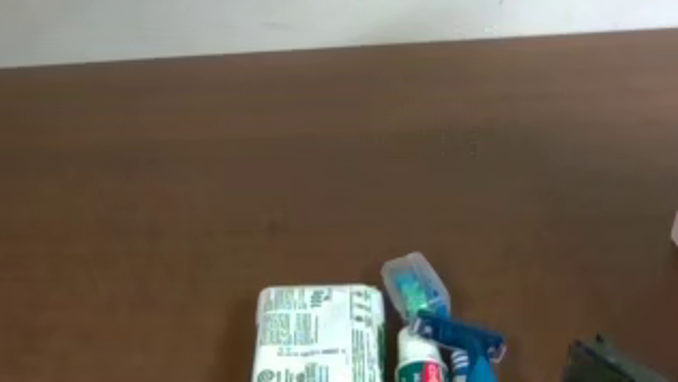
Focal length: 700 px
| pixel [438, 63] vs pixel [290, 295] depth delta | 26.2 cm |
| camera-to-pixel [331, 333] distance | 29.8 cm |
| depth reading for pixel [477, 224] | 40.9 cm |
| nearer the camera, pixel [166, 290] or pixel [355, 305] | pixel [355, 305] |
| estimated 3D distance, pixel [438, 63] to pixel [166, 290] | 31.9 cm |
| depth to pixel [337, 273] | 37.7 cm |
